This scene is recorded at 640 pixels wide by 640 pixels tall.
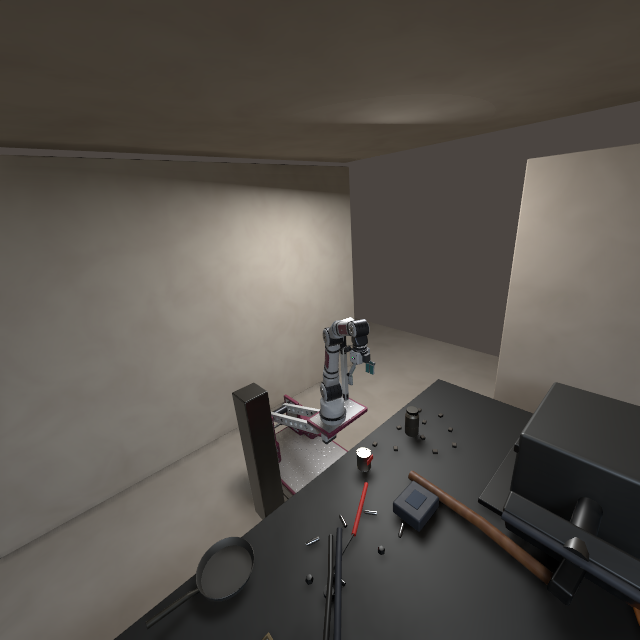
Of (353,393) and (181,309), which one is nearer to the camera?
(181,309)

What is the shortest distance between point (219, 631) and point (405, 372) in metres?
3.191

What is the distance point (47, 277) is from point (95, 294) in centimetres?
25.8

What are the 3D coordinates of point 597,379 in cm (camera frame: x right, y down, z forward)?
(180.2, 38.6, 199.8)

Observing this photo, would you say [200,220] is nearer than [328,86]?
No

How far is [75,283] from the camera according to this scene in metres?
1.980

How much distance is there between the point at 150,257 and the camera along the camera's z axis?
2.238m

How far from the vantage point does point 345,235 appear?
3532mm

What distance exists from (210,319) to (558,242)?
8.510ft

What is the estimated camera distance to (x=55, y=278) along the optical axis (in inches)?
75.15

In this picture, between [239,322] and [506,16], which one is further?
[239,322]

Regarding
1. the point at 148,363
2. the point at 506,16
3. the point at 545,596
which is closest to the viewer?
the point at 506,16

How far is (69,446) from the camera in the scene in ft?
7.036

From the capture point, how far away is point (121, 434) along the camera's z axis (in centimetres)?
235.7

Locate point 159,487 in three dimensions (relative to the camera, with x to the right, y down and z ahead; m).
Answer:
(-1.286, 1.342, 2.465)

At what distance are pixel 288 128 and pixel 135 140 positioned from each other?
892 mm

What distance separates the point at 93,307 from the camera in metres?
2.070

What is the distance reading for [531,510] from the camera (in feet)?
3.458

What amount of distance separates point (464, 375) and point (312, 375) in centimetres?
181.6

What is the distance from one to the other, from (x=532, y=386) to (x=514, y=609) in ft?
5.551

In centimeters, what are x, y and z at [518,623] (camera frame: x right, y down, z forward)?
(61.3, 93.8, 95.1)

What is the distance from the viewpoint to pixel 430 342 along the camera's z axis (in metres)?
4.585

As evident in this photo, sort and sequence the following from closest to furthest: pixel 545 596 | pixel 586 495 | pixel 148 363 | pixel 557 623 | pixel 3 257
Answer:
pixel 557 623
pixel 545 596
pixel 586 495
pixel 3 257
pixel 148 363
